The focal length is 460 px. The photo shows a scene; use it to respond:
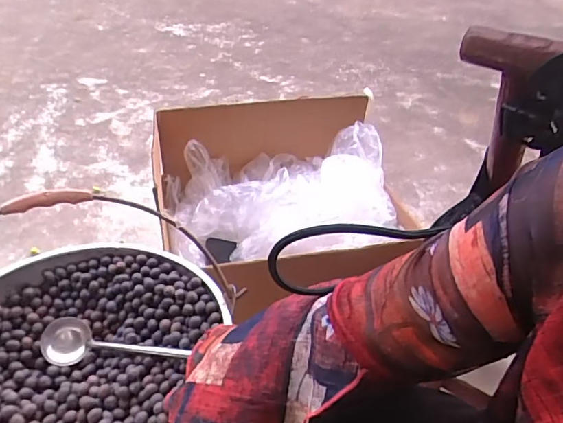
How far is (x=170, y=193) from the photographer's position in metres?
0.972

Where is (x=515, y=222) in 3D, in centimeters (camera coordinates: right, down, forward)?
(11.4, 0.5, 22.5)

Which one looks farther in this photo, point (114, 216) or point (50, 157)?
point (50, 157)

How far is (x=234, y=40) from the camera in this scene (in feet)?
8.520

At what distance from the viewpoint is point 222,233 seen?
94.7 cm

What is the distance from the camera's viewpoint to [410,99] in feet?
6.448

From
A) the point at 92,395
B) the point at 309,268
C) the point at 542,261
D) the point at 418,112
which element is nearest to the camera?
the point at 542,261

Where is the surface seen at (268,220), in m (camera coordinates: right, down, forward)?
(-0.024, 0.017, 0.869)

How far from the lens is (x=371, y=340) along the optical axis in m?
0.271

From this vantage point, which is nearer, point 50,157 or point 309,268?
point 309,268

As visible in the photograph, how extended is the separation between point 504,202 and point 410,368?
4.35 inches

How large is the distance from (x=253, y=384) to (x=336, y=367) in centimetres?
6.1

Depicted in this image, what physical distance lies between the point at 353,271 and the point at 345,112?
0.375m

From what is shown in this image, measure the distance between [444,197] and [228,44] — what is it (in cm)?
166.0

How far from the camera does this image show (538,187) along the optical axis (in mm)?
227

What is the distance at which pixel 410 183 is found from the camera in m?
1.393

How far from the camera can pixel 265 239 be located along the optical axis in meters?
0.829

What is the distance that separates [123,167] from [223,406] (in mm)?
1201

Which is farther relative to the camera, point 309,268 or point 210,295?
point 309,268

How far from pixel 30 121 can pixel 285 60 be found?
1.225 m

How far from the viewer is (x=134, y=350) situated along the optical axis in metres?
0.535

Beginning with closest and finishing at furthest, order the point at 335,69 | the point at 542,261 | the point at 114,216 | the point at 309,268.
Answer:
1. the point at 542,261
2. the point at 309,268
3. the point at 114,216
4. the point at 335,69

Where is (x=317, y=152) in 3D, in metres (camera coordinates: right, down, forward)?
(0.082, -0.135, 1.054)
